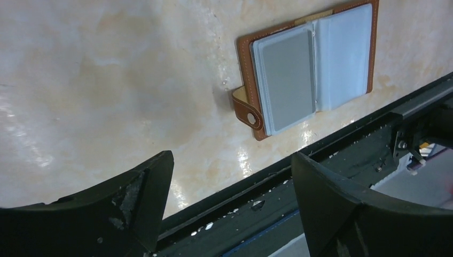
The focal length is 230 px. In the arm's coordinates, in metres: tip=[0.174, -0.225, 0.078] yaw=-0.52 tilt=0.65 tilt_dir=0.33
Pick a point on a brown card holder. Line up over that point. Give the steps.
Brown card holder: at (245, 112)
Going straight down, the gripper lands at: (195, 123)
Error right in the image ≈ 0.035 m
Error up in the image ≈ 0.013 m
Image right, in the arm's axes = (cos(yaw), sin(yaw)) = (cos(-0.52), sin(-0.52)) = (0.868, -0.497)
Image up, in the arm's axes = (-sin(yaw), cos(yaw)) = (0.497, 0.868)
Move = error right × image right + error up × image up = 0.035 × (0.868, -0.497) + 0.013 × (0.497, 0.868) = (0.037, -0.006) m
Goal = tip + move = (0.174, -0.225) + (0.037, -0.006) = (0.211, -0.231) m
Distance to move = √(0.037² + (-0.006)²) = 0.037 m
Lined up already (within 0.02 m)? 0.037 ≥ 0.02, so no
